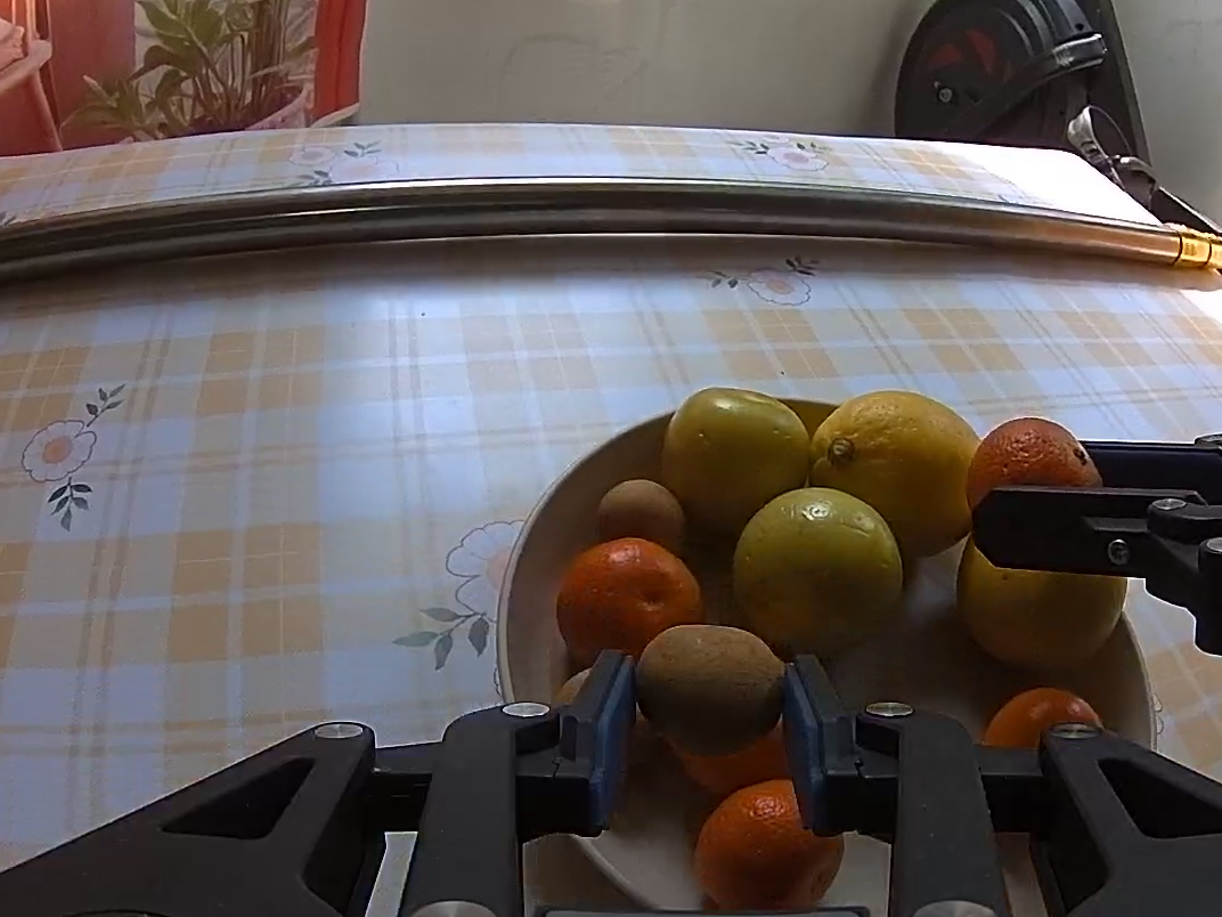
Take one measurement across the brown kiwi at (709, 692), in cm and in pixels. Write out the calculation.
Real span ≈ 2.3 cm
Opposite edges: (709, 626), (709, 756)
Span in pixels = 756 - 626 = 130 px
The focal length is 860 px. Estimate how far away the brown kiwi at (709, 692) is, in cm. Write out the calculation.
Distance = focal length * real span / span in pixels = 860 * 2.3 / 130 = 15.2 cm
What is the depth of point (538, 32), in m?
1.300
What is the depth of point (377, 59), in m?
1.223
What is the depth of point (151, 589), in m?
0.216
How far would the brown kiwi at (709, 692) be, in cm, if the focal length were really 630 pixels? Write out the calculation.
Distance = focal length * real span / span in pixels = 630 * 2.3 / 130 = 11.1 cm
